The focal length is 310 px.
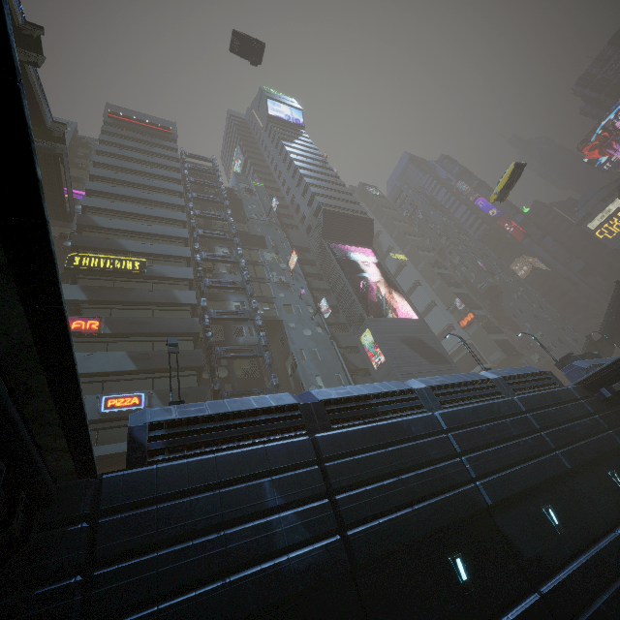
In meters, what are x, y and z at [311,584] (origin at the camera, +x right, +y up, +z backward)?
(0.04, -6.78, -7.65)

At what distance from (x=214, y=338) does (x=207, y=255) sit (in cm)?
966

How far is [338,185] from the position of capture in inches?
2116

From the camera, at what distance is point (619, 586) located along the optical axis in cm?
1080

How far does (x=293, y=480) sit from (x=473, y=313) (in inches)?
2220

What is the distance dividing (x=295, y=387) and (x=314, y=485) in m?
20.0

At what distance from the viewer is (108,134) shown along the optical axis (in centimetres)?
3953

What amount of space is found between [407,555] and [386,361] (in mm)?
23519

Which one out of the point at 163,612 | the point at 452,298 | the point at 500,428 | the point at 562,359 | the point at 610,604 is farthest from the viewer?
the point at 452,298

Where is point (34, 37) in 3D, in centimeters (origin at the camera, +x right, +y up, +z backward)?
(-1517, 1501, -1706)

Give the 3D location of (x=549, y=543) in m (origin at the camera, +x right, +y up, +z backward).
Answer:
(8.64, -8.43, -11.17)

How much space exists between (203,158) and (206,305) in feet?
102

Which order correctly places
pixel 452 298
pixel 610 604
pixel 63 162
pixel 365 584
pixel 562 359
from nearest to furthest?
1. pixel 365 584
2. pixel 610 604
3. pixel 63 162
4. pixel 562 359
5. pixel 452 298

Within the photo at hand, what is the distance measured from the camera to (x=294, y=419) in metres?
11.1

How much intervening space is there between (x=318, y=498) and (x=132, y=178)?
37.5 meters

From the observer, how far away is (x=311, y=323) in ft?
109

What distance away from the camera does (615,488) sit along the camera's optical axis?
14.5m

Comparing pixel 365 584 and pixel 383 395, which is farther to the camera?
pixel 383 395

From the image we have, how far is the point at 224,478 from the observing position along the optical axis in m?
8.55

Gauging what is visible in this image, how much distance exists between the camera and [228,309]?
30.3m

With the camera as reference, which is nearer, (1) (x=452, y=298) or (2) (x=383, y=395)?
(2) (x=383, y=395)

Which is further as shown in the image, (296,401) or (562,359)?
(562,359)

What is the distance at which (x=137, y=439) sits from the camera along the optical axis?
28.8 feet
